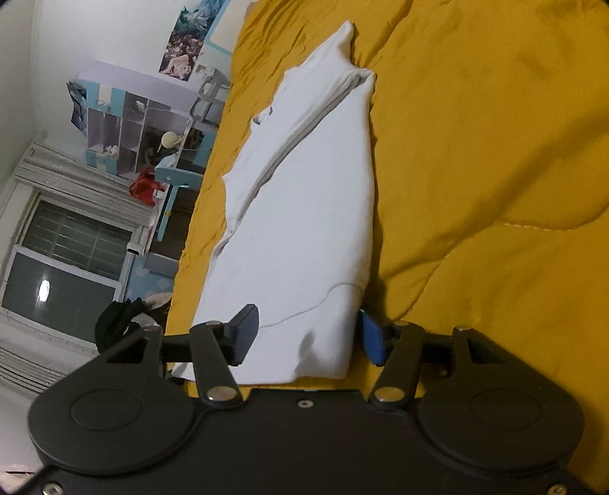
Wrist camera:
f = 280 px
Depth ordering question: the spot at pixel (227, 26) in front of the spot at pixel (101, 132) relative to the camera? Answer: Yep
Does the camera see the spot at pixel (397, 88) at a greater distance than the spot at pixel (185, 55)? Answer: Nope
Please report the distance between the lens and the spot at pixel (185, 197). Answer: About 2.84 metres
